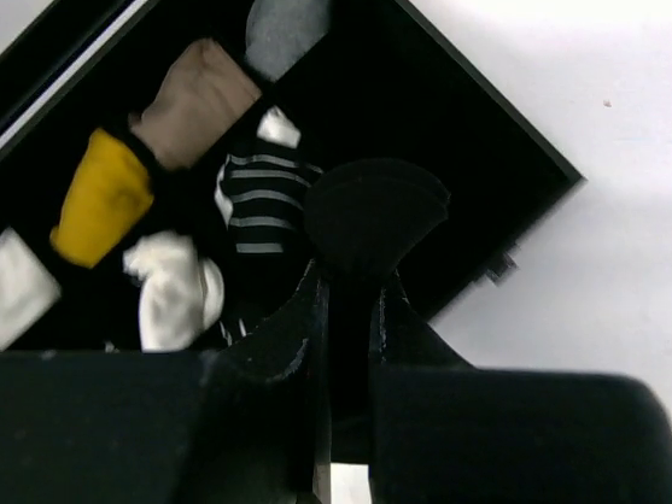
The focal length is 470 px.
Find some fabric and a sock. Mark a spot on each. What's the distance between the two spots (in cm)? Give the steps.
Fabric: at (109, 197), depth ≈ 29.3 cm
Sock: at (288, 18), depth ≈ 28.8 cm
Offset across the image ≈ 15.8 cm
Depth offset = 29.3 - 28.8 = 0.5 cm
Total distance = √(offset across the image² + depth offset²) = √(15.8² + 0.5²) = 15.8 cm
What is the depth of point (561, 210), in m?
0.32
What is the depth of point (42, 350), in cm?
29.3
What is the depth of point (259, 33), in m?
0.29
